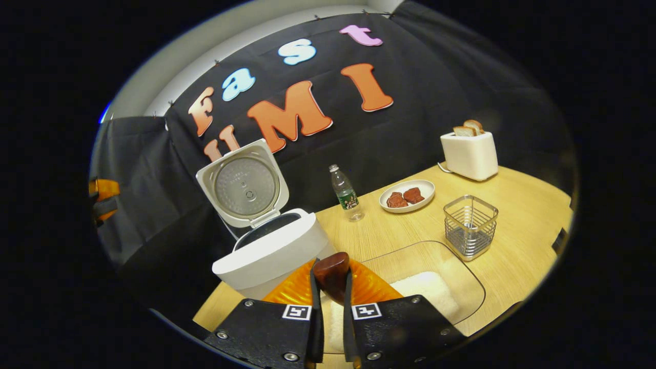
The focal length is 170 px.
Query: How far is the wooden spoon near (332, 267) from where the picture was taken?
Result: The camera is separated from the wooden spoon near (332, 267) by 0.100 m.
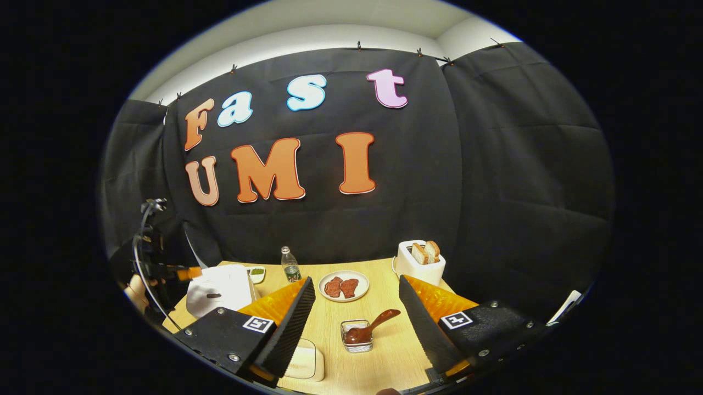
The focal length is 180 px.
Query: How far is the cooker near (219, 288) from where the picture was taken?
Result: The camera is separated from the cooker near (219, 288) by 0.410 m.
